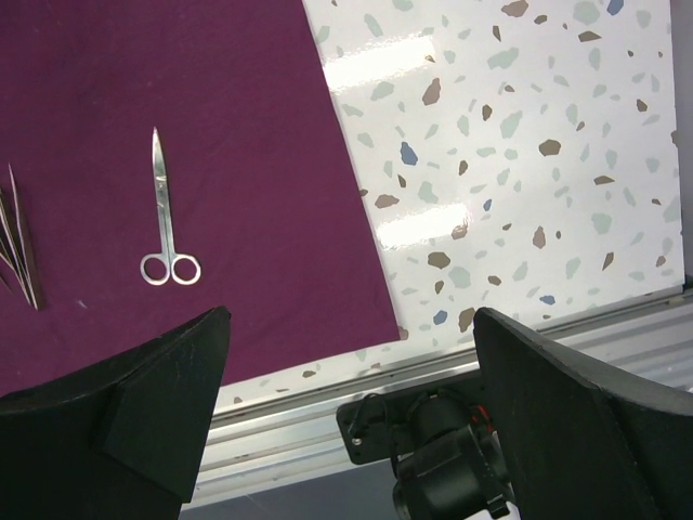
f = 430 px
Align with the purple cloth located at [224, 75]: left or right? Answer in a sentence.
With the gripper as reference, the purple cloth located at [224, 75] sits to the left.

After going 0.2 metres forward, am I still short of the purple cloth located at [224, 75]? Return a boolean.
True

